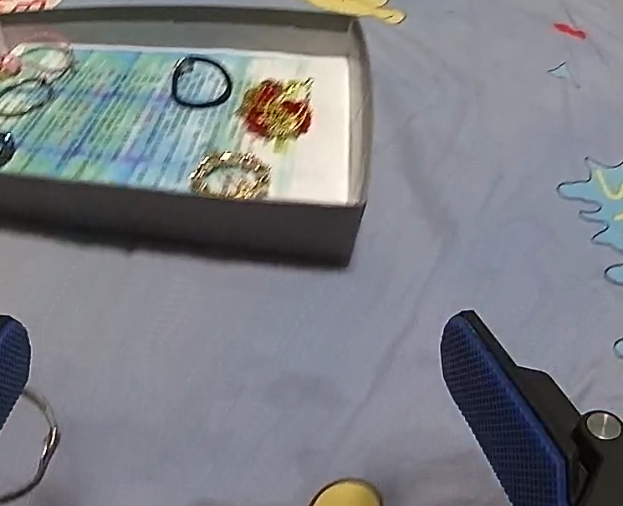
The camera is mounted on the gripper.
When the blue Sesame Street bedcover at (488, 99) and the grey tray at (104, 207) are compared by camera distance, the farther is the blue Sesame Street bedcover.
Measured from the camera, the spot at pixel (234, 388) is 181 millimeters away.
Seen from the camera, of the spot at pixel (549, 28) and the spot at pixel (313, 15) the further one is the spot at pixel (549, 28).
